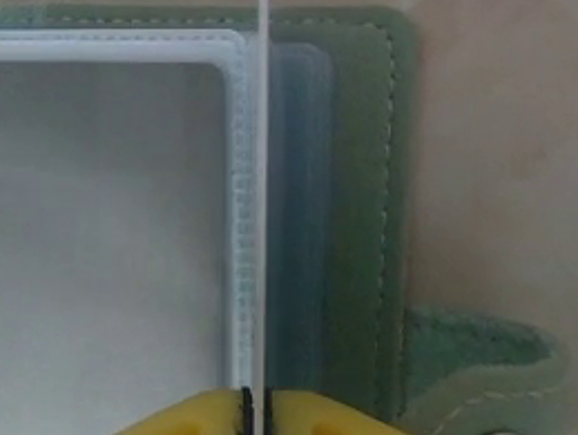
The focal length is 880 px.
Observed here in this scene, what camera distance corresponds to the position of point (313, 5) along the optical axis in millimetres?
124

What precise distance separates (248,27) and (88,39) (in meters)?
0.024

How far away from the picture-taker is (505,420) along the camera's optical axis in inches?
4.62

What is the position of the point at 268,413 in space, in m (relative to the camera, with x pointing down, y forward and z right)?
(0.018, 0.086, -0.002)

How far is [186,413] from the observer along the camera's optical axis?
0.086 metres

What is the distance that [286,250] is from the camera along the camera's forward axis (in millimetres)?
124

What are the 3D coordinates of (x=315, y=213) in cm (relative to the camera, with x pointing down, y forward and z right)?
(-0.1, 12.4, 0.4)

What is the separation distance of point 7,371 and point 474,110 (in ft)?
0.265

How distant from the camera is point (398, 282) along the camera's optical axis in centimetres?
12.4

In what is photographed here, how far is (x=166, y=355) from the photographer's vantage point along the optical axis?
0.128m

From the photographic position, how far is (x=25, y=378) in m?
0.137

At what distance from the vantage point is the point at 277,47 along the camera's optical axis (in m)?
0.121

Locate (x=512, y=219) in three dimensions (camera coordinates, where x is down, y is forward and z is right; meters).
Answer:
(0.000, 0.119, 0.030)

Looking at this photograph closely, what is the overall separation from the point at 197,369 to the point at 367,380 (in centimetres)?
2.4

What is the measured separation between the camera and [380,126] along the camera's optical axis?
12.1 cm

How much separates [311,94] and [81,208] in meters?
0.038
